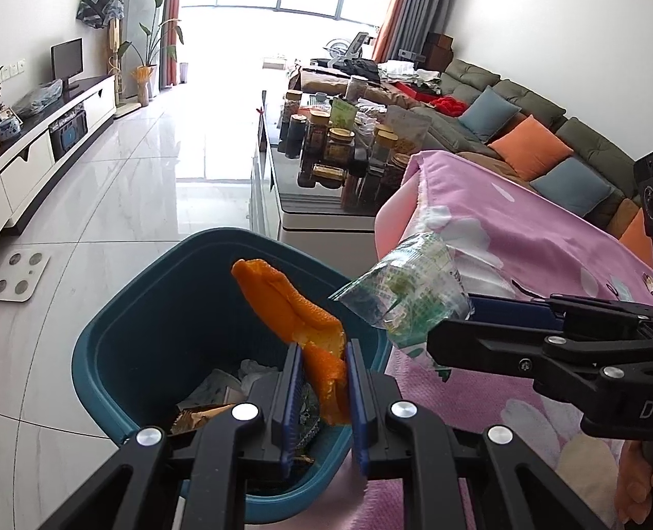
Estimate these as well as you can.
### Is the gap between the camera and the wrapper at x=404, y=293 smaller than 6 cm?
no

### what is distance between the teal waste bin at x=123, y=345 and the wrapper at x=404, y=293
19.0 cm

### farther from camera: the pink floral cloth at x=550, y=247 or the point at x=117, y=434?
the pink floral cloth at x=550, y=247

### Please tell me the depth of the teal waste bin at x=123, y=345 as seen from the camera.
18.5 cm

### Taking depth into account, what's the distance between the point at x=469, y=90 and the pink floral cloth at x=550, y=247?
241.5 cm

### Has the point at x=214, y=43 got more than 700 cm of space between it and the camera?
no

### Please report the distance between the lens and the point at x=334, y=382.
9.9 cm

### How far away from the viewer does the point at x=469, y=90 sit?
202.1 cm

